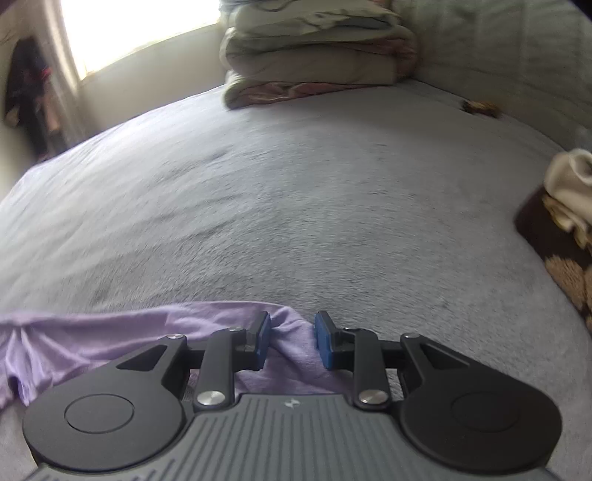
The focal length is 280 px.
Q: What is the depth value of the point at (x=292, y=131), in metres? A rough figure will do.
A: Depth: 0.41 m.
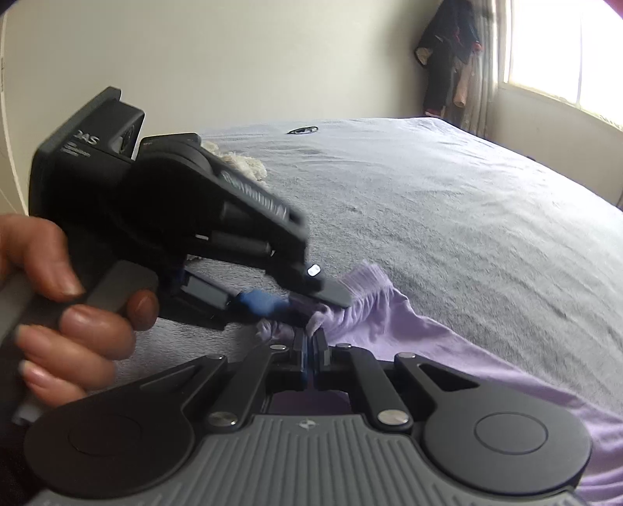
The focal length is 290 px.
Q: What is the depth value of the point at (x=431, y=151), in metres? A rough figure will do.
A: Depth: 0.87 m.
